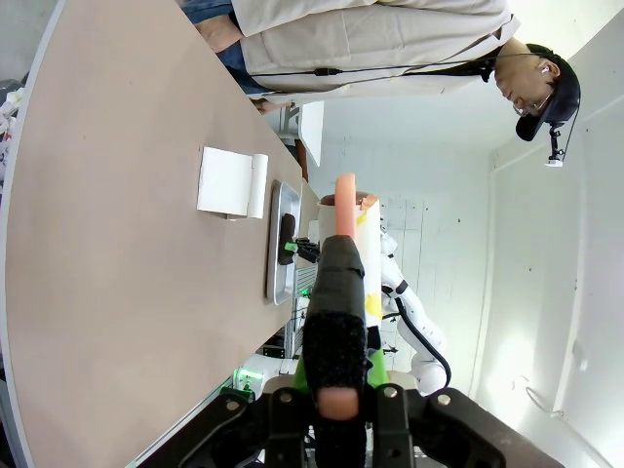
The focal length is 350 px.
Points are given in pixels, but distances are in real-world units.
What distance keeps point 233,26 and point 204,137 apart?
1.087 feet

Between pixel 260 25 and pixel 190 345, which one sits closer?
pixel 190 345

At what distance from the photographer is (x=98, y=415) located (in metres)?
0.300

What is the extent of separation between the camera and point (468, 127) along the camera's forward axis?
305.2cm

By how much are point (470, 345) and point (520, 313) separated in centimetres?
99.2

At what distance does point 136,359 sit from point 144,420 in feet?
0.307

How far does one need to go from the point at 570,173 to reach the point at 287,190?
225.7 centimetres

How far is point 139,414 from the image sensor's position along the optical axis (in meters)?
0.378

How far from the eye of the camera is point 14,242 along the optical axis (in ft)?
0.675

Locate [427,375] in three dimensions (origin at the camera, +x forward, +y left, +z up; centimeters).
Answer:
(102.4, -36.6, -43.2)

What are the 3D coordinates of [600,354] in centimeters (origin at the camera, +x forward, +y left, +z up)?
(161.7, -182.3, -72.8)

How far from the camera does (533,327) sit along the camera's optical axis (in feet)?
8.320

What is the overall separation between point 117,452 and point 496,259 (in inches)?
150.50

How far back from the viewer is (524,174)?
2856mm

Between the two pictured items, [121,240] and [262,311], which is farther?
[262,311]

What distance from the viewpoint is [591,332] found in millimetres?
1749

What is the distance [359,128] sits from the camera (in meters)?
3.615

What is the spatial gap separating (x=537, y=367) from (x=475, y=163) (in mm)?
2297

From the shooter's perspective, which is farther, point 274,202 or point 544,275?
point 544,275

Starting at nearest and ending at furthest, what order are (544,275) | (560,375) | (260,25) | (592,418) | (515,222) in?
(260,25) → (592,418) → (560,375) → (544,275) → (515,222)

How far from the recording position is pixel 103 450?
0.298 metres

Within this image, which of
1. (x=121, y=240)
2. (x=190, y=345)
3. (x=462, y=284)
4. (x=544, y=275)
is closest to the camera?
(x=121, y=240)

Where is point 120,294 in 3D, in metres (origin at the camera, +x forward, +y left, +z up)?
(0.352, 0.214, -0.062)
